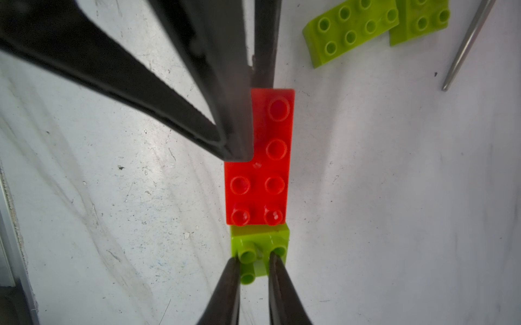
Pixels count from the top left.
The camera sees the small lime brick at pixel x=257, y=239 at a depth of 9 centimeters.
